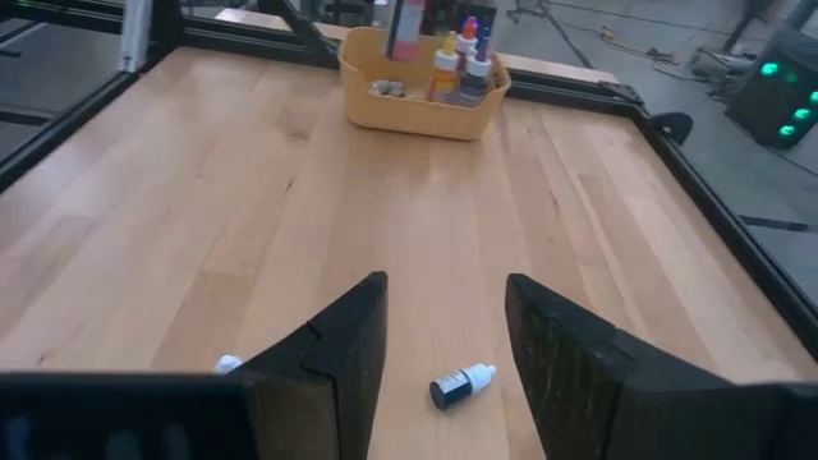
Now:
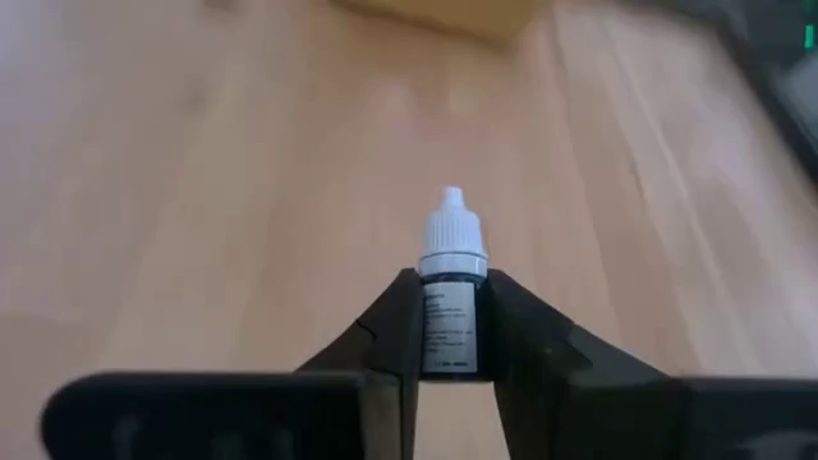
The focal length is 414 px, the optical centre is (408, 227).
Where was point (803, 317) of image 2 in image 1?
[676, 279]
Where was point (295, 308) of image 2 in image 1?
[349, 273]
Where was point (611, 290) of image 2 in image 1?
[533, 265]
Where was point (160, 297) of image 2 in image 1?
[284, 268]
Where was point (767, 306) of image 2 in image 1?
[648, 273]
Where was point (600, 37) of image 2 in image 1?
[537, 130]
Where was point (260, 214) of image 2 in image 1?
[328, 234]
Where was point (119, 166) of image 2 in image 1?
[260, 216]
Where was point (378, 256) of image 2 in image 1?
[391, 250]
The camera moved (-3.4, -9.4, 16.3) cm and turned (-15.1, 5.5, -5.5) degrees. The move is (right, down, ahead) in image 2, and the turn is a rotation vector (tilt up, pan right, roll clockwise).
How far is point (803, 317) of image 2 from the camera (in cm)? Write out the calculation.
In image 1: (676, 279)
Lens distortion: small
Corrected for the turn = (676, 279) rotated by (15.1, -5.5, 5.5) degrees = (621, 192)
Disparity in x = 621 − 803 = -182 px
Pixels from centre = 621 − 408 = 213 px
Depth = (focal length × move right − pixels from centre × move ahead) ÷ disparity = (414 × (-3.4) − 213 × 16.3) ÷ (-182) = (-1407.6 − 3471.9) ÷ (-182) = -4879.5 ÷ (-182) = 26.8 cm
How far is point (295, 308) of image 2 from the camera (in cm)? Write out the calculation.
In image 1: (349, 273)
Lens distortion: small
Corrected for the turn = (349, 273) rotated by (15.1, -5.5, 5.5) degrees = (308, 155)
Disparity in y = 155 − 308 = -153 px
Pixels from centre = 155 − 227 = -72 px
Depth = (focal length × move down − pixels from centre × move ahead) ÷ disparity = (414 × (-9.4) − (-72) × 16.3) ÷ (-153) = (-3891.6 − (-1173.6)) ÷ (-153) = -2718 ÷ (-153) = 17.8 cm
